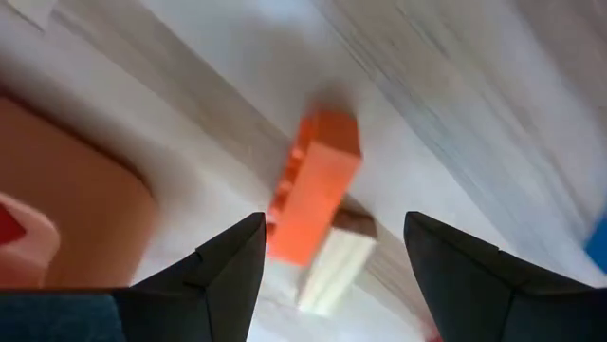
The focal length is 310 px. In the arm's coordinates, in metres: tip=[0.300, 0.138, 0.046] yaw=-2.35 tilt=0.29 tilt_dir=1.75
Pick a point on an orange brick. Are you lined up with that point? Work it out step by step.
Orange brick: at (313, 190)
Where the gripper would land: (337, 206)
Offset right in the picture ≈ -0.009 m
Offset up in the picture ≈ 0.008 m
Picture right, in the arm's axes = (cos(yaw), sin(yaw)) = (cos(-2.35), sin(-2.35)) = (-0.703, -0.711)
Picture up, in the arm's axes = (-sin(yaw), cos(yaw)) = (0.711, -0.703)
Move = offset right × picture right + offset up × picture up = -0.009 × (-0.703, -0.711) + 0.008 × (0.711, -0.703) = (0.012, 0.001) m
Target = tip + move = (0.300, 0.138) + (0.012, 0.001) = (0.312, 0.139) m
Distance to move = √(0.012² + 0.001²) = 0.012 m
Lined up (within 0.02 m)? 0.012 < 0.02, so yes
